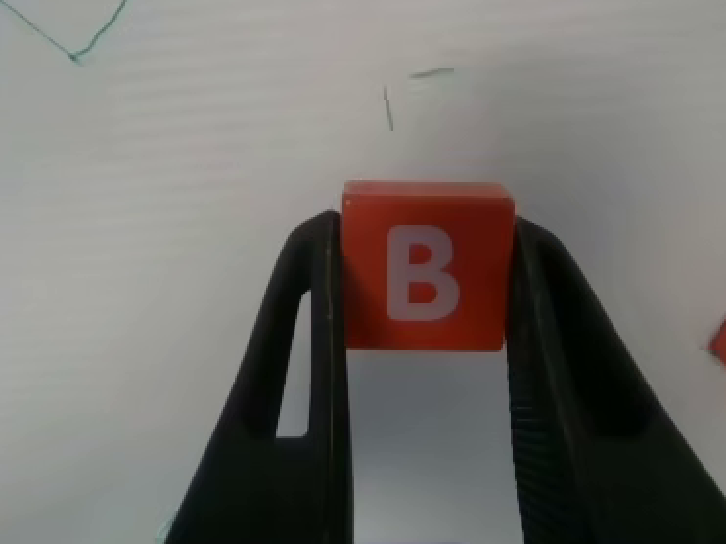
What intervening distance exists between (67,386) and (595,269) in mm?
157

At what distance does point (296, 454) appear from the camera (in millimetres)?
75

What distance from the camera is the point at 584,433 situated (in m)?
0.076

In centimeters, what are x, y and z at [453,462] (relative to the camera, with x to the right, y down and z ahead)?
(2.7, 5.8, 19.2)

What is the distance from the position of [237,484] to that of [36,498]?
170mm

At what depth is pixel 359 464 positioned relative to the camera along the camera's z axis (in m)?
0.194

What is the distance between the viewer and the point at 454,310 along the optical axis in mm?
110

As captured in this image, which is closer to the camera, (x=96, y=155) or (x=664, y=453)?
(x=664, y=453)

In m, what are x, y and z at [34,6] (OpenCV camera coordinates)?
(-0.082, -0.066, 0.155)

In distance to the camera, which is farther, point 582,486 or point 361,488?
point 361,488

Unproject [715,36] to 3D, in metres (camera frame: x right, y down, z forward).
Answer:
(0.083, -0.056, 0.147)

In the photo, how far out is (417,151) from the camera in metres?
0.161

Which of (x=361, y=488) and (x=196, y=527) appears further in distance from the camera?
(x=361, y=488)

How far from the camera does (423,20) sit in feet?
0.495

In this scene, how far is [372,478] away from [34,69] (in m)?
0.149

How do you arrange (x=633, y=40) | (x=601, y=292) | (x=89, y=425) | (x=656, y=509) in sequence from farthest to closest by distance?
(x=89, y=425) → (x=601, y=292) → (x=633, y=40) → (x=656, y=509)

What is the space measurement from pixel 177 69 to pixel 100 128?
0.026 metres

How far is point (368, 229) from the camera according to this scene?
0.107 meters

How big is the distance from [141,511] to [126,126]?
12.3cm

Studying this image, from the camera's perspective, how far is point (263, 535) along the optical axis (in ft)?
0.218

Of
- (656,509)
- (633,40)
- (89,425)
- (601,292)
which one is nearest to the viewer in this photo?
(656,509)

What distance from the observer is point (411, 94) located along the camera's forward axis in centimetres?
15.7

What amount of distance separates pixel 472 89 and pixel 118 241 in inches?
4.08
